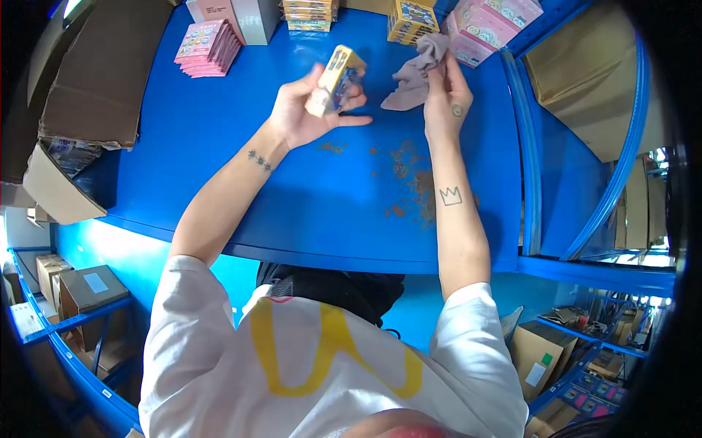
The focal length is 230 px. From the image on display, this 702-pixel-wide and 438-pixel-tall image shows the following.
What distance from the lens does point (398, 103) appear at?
294 millimetres

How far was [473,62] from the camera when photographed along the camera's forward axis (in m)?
0.34

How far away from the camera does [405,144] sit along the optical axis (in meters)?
0.33

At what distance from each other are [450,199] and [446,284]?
13.0 centimetres

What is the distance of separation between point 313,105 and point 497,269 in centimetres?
43.6

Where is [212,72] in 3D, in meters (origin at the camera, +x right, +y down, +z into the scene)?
(-0.215, -0.227, 0.285)

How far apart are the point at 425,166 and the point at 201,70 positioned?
0.41 m

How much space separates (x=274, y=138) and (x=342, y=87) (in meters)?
0.10

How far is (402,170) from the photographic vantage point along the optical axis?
13.12 inches

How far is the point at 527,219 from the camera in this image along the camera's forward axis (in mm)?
353

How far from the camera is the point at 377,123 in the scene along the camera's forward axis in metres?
0.33

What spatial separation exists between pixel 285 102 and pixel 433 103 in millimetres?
179

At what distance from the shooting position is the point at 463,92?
0.753ft

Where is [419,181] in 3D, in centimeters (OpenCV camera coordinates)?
(12.6, -3.9, 33.7)

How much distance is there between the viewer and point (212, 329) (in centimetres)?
19.6

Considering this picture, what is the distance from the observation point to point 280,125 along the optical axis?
256mm

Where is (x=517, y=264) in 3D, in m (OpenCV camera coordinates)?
(0.375, 0.125, 0.353)

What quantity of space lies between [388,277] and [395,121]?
1.253 ft
